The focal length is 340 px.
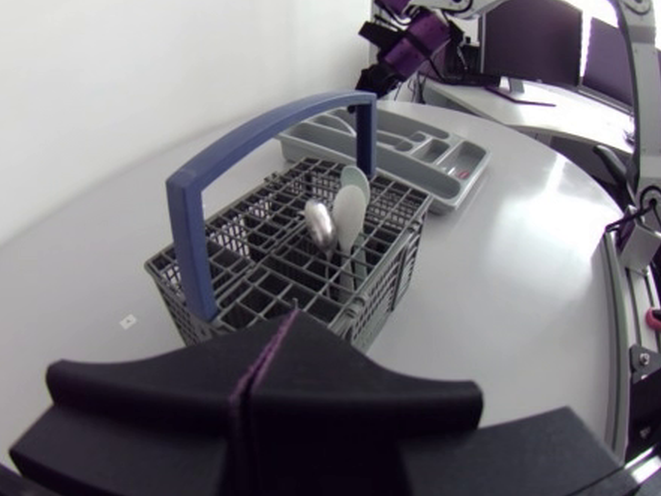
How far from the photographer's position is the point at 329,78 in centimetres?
115.1

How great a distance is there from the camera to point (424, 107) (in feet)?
3.214

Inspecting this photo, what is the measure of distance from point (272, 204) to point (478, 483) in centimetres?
27.8

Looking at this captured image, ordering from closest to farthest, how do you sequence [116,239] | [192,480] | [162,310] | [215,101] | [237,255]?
[192,480] < [237,255] < [162,310] < [116,239] < [215,101]

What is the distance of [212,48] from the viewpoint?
2.247 feet

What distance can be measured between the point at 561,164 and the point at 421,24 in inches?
22.53

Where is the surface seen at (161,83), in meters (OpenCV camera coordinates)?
(-0.367, -0.358, 0.612)

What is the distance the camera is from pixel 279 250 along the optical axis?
240 mm

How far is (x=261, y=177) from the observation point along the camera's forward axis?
1.903 ft

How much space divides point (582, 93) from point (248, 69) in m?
2.179

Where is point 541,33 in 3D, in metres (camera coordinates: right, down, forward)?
(0.934, -0.901, 1.038)

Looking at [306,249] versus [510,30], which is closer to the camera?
[306,249]

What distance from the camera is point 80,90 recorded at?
459 mm

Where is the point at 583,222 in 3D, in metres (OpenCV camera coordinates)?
(0.471, -0.040, 0.501)

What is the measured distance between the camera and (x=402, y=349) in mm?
317

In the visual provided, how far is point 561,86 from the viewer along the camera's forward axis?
1.215m

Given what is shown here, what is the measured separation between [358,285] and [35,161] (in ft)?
2.031

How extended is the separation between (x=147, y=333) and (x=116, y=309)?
0.062m

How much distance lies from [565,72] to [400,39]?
55.19 inches

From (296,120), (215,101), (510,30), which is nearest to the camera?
(296,120)

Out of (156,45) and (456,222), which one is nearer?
(456,222)

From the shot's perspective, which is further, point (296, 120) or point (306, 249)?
point (306, 249)

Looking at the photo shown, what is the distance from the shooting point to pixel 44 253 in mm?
399
